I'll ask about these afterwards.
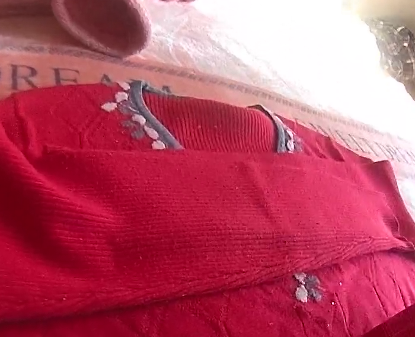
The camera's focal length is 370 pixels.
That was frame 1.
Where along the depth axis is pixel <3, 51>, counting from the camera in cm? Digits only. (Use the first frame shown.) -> 30.0
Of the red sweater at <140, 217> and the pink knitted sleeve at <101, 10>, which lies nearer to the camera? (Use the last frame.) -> red sweater
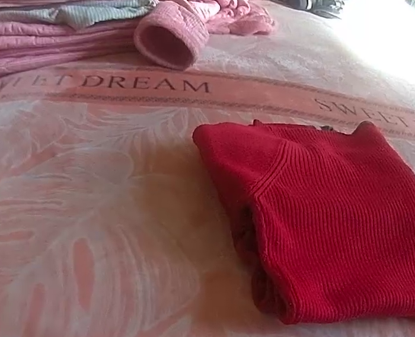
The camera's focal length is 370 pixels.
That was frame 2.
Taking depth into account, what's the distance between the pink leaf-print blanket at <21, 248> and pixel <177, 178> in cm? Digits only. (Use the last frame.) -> 17.1
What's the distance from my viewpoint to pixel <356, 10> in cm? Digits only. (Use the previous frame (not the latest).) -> 214.3
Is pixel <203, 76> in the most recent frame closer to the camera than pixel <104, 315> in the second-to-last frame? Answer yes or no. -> no
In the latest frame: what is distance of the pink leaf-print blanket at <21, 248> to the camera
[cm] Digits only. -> 28.3
